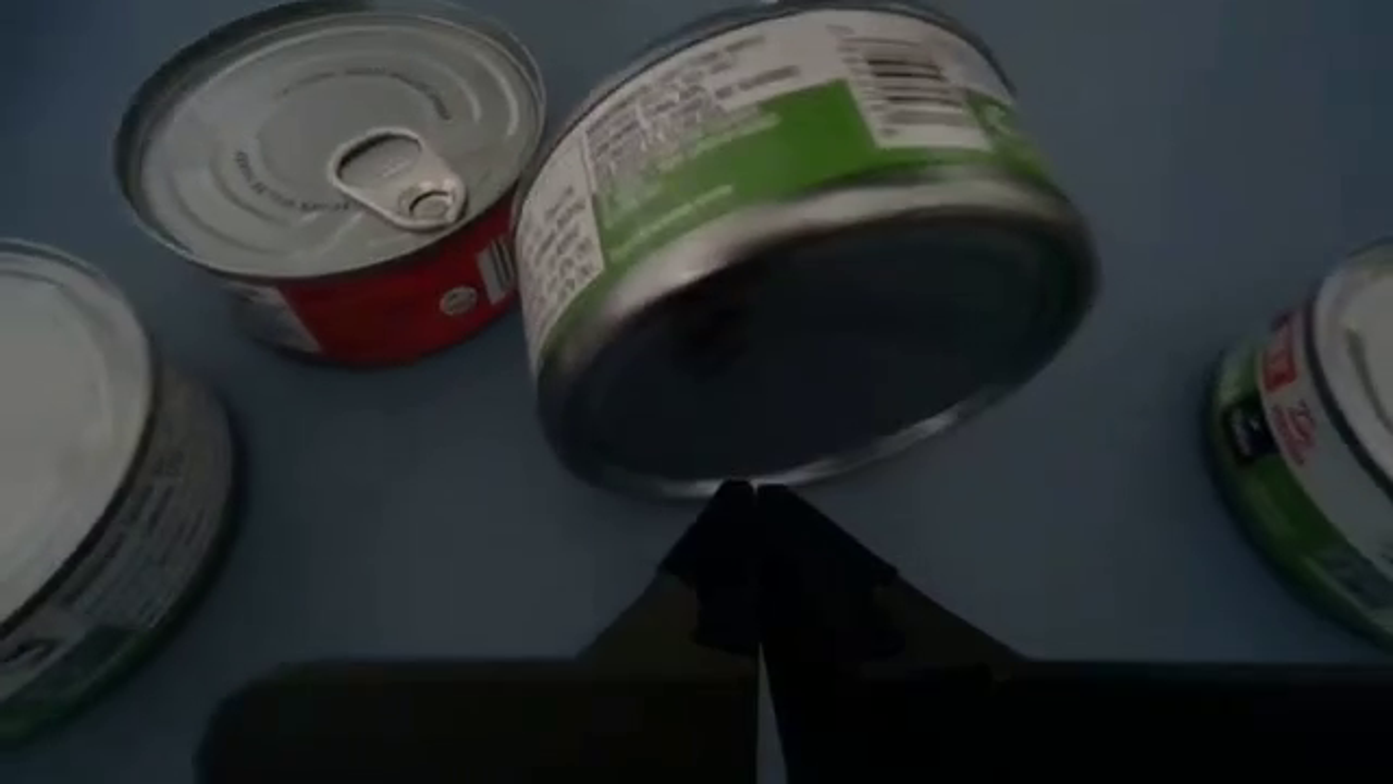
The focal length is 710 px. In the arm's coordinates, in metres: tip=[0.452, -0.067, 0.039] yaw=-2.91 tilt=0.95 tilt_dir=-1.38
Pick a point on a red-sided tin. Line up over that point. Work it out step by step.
Red-sided tin: pixel (349, 186)
Where the gripper would land: (747, 584)
Error right in the picture: about -0.080 m
Error up in the picture: about 0.067 m
Picture right, in the arm's axes = (cos(yaw), sin(yaw)) = (cos(-2.91), sin(-2.91)) = (-0.973, -0.230)
Picture up, in the arm's axes = (-sin(yaw), cos(yaw)) = (0.230, -0.973)
Move = error right * picture right + error up * picture up = -0.080 * (-0.973, -0.230) + 0.067 * (0.230, -0.973) = (0.093, -0.047) m
Goal = tip + move = (0.452, -0.067) + (0.093, -0.047) = (0.545, -0.114) m
Length of the move = sqrt(0.093^2 + (-0.047)^2) = 0.104 m
Lined up before moving (within 0.02 m)? 0.104 >= 0.02, so no
